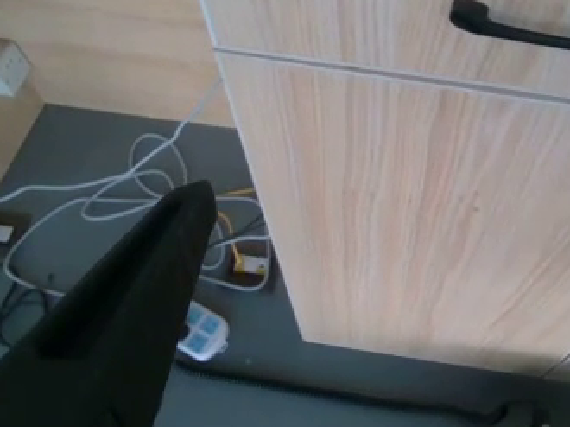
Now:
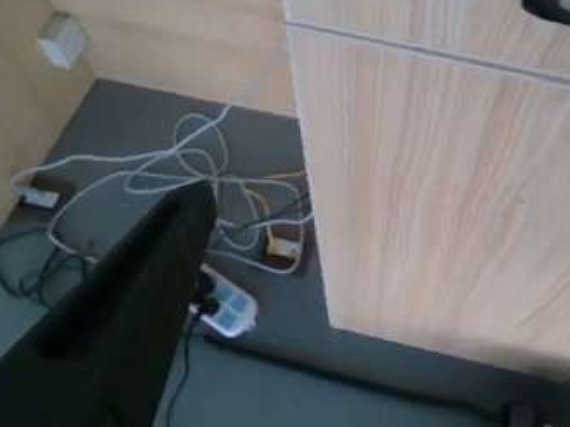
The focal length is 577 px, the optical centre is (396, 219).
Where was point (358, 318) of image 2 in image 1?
[329, 331]
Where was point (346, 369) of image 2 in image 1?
[322, 382]
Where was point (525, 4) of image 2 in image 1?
[454, 19]
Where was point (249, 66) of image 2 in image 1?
[201, 82]
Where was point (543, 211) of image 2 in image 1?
[499, 218]
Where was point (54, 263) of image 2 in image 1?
[13, 300]
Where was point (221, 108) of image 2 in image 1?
[176, 126]
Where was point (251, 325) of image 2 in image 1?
[223, 346]
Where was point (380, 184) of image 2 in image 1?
[333, 201]
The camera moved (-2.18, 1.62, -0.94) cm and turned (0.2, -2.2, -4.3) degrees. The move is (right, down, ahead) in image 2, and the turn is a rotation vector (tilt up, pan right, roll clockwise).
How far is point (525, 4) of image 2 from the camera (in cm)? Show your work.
Match in image 1: (454, 19)
Lens distortion: small
Without the rotation = (454, 19) rotated by (-0.2, 2.2, 4.3) degrees = (491, 26)
Shift in x = 491 - 525 = -34 px
Pixels from centre = 491 - 396 = 95 px
Depth = (focal length * move right - pixels from centre * move ahead) / shift = (577 * (-2.18) - 95 * (-0.94)) / (-34) = (-1257.86 - (-89.3)) / (-34) = -1168.56 / (-34) = 34.4 cm
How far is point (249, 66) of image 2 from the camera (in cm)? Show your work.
Match in image 1: (201, 82)
Lens distortion: small
Without the rotation = (201, 82) rotated by (-0.2, 2.2, 4.3) degrees = (236, 72)
Shift in x = 236 - 249 = -13 px
Pixels from centre = 236 - 396 = -160 px
Depth = (focal length * move right - pixels from centre * move ahead) / shift = (577 * (-2.18) - (-160) * (-0.94)) / (-13) = (-1257.86 - 150.4) / (-13) = -1408.26 / (-13) = 108.3 cm
